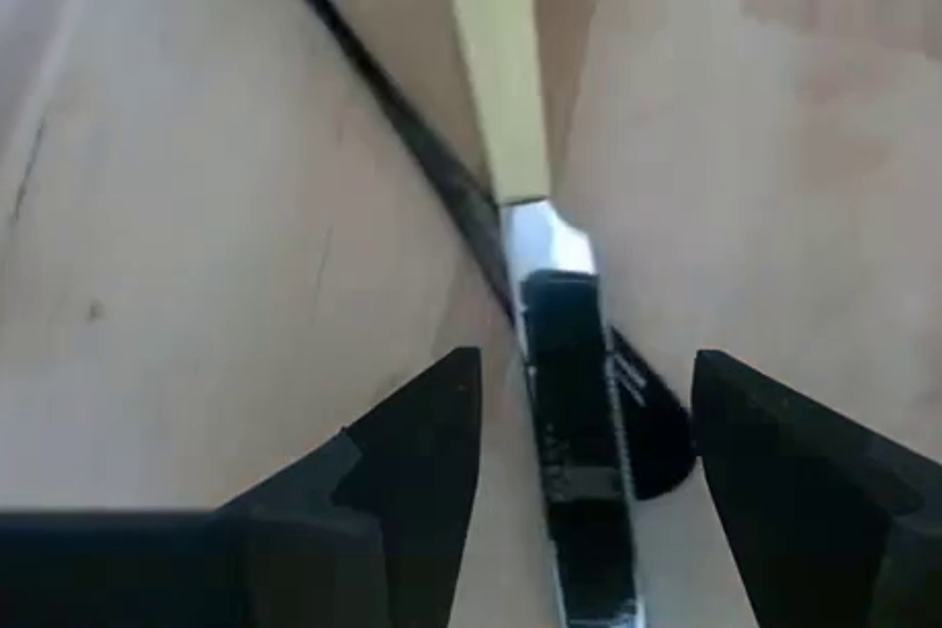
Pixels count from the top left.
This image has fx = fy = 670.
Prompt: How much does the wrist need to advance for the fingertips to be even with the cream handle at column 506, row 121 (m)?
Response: 0.031 metres

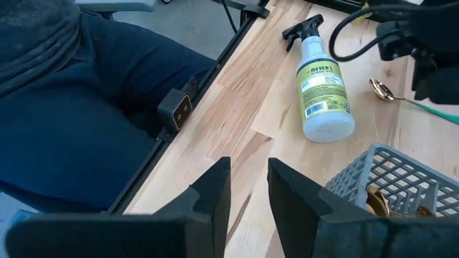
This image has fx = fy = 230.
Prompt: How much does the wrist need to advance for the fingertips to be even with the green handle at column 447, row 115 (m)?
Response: 0.273 metres

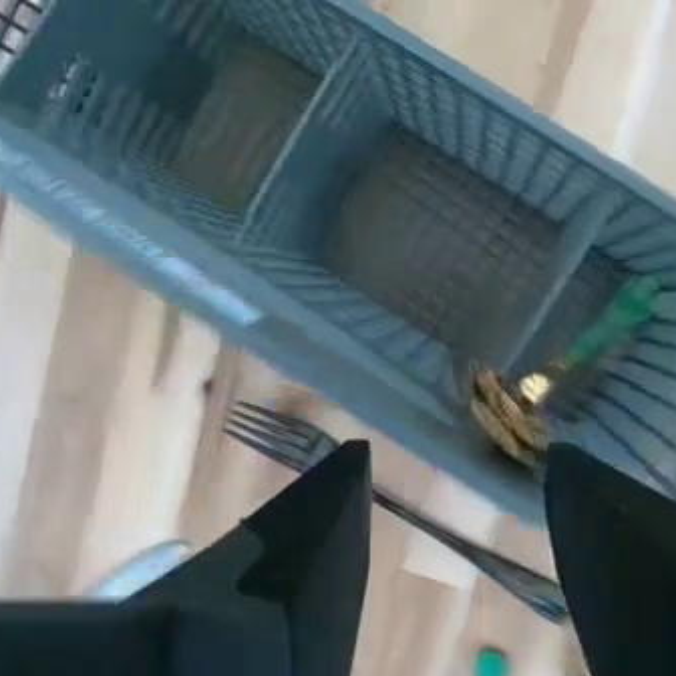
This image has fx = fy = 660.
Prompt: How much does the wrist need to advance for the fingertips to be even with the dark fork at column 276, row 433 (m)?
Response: 0.222 metres

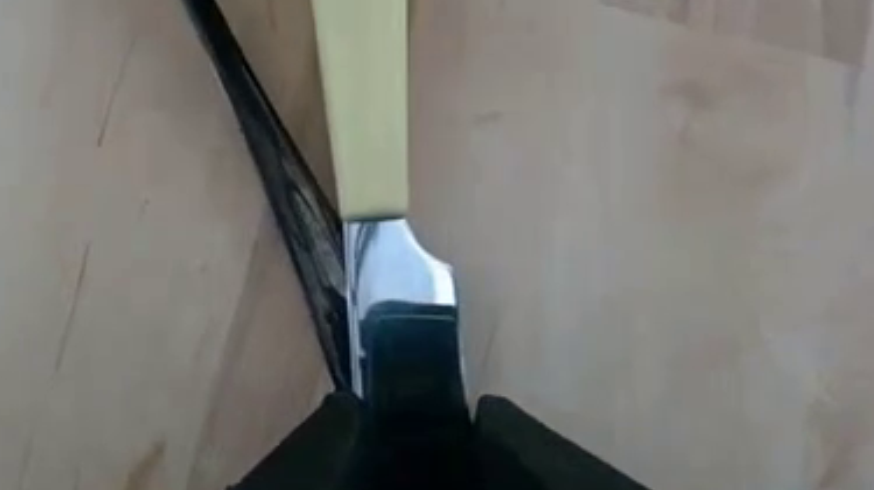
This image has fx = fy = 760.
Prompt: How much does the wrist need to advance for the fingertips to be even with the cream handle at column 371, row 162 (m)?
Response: 0.005 metres

